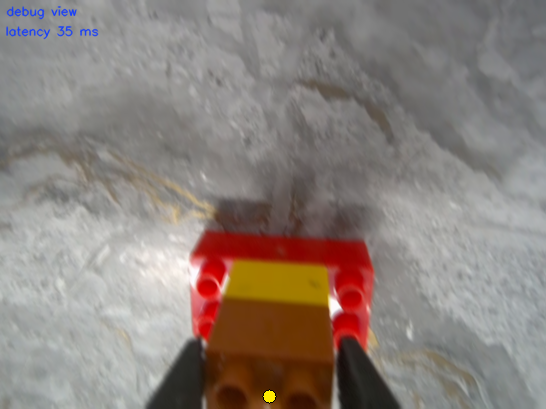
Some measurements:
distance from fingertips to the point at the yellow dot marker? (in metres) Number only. 0.013
